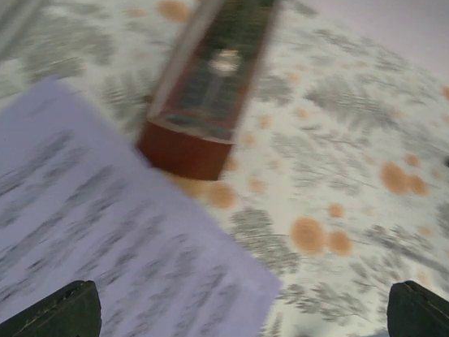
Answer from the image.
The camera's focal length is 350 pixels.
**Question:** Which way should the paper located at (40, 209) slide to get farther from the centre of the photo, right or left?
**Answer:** Left

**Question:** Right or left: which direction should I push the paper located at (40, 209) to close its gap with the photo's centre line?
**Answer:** Right

